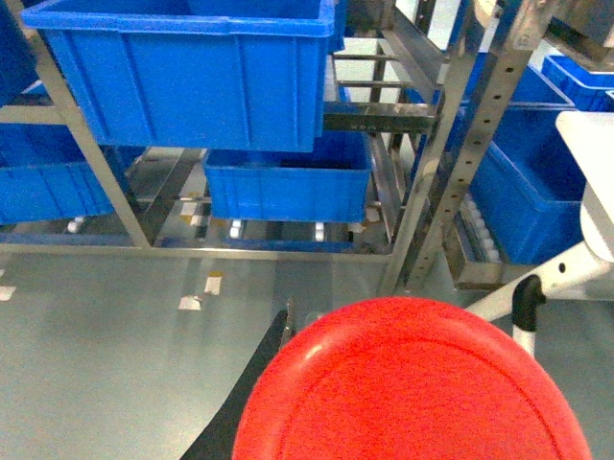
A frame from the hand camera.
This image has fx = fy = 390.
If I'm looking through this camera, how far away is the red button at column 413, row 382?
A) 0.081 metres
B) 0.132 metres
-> A) 0.081 metres
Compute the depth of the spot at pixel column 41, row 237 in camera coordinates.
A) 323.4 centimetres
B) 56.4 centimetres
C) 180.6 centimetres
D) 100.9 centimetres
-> D) 100.9 centimetres
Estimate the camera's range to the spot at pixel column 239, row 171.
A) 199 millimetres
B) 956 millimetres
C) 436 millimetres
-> B) 956 millimetres
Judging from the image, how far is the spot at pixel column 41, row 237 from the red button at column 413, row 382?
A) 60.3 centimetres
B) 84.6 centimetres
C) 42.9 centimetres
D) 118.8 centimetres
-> D) 118.8 centimetres
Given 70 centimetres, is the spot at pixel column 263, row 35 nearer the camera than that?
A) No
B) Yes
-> B) Yes
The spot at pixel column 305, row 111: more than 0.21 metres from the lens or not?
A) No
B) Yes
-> B) Yes
